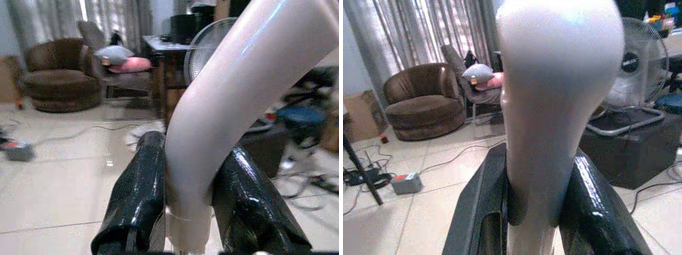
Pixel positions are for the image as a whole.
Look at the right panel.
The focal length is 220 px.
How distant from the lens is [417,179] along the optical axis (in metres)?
1.34

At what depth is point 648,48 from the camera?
98.4 centimetres

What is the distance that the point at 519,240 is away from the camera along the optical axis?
0.08 metres

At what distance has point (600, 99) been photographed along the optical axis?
71mm

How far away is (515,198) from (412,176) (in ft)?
4.65

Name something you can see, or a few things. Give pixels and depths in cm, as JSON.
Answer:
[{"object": "fan", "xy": [630, 62], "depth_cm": 96.9}]

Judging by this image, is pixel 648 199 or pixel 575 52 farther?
pixel 648 199

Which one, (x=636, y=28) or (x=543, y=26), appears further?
(x=636, y=28)

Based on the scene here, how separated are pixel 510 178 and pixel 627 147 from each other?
3.451 feet

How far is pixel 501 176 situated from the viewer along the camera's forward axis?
2.67 inches

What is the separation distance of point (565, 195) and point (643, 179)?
120.7cm

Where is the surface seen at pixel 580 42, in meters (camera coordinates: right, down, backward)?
(0.018, -0.023, -0.057)

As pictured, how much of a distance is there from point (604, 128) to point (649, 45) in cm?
43.1

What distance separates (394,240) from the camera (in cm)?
102.0

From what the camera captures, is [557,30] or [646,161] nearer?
[557,30]

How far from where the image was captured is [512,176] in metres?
0.07

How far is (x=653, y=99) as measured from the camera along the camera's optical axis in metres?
1.02

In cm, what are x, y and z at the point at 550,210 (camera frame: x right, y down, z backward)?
(1.2, 2.7, -6.9)
